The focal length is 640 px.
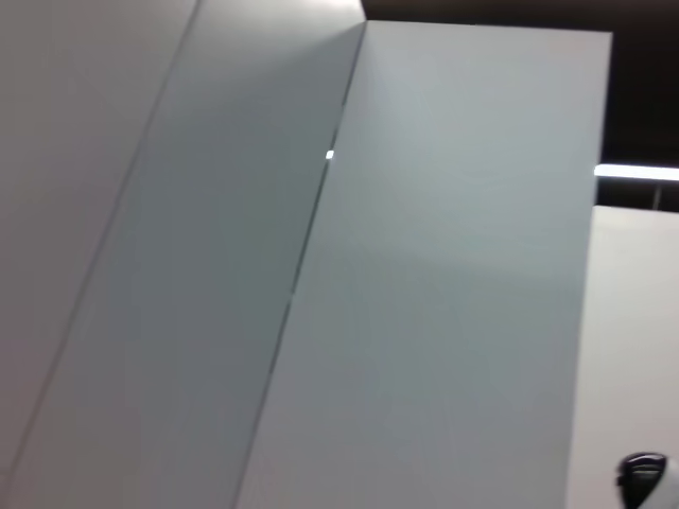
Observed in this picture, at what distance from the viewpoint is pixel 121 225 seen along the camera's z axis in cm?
59.5

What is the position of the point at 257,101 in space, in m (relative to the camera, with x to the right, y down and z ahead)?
(-0.094, -0.197, 0.814)

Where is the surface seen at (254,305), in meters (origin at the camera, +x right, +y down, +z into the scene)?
(-0.106, 0.066, 0.876)

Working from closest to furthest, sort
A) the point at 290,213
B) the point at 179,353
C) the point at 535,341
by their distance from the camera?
the point at 179,353, the point at 535,341, the point at 290,213

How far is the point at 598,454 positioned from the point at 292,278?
2.089m

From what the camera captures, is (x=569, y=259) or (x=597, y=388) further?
(x=597, y=388)

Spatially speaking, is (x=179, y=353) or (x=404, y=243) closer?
(x=179, y=353)

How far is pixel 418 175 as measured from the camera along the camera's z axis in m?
0.965

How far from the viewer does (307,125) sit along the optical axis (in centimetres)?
97.3

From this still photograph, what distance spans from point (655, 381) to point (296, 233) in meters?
2.205

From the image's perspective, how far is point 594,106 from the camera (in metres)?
0.950

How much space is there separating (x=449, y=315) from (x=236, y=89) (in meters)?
0.400

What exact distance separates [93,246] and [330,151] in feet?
1.727

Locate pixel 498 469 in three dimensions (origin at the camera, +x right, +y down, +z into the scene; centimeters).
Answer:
(19.8, 25.3, 77.8)

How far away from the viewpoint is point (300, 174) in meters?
0.974

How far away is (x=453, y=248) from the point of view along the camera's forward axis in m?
0.905

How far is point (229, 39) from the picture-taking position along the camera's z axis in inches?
29.11

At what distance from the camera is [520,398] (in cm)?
80.5

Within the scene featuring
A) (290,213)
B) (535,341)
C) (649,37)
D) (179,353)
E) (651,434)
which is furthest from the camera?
(649,37)

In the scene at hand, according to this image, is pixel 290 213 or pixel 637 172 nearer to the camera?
pixel 290 213

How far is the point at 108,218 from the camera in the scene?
0.578 meters

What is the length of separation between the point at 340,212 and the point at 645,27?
9.810 ft

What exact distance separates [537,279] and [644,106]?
3424 millimetres
